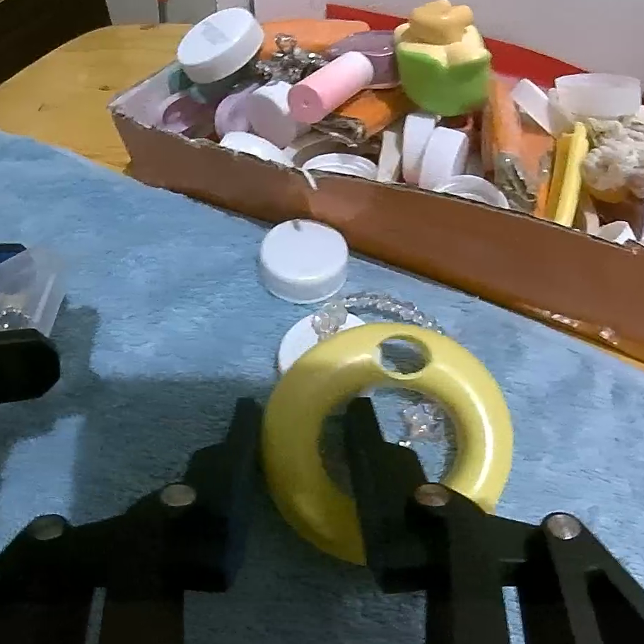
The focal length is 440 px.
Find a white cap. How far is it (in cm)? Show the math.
Position in the image: (302, 261)
Endpoints: (257, 262), (348, 262)
Size in pixels = 348 − 257 = 91 px
True size ≈ 3.1 cm
Depth = focal length × true size / size in pixels = 440 × 3.1 / 91 = 15.0 cm
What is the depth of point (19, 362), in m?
0.084
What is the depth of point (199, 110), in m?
0.196
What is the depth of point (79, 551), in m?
0.061
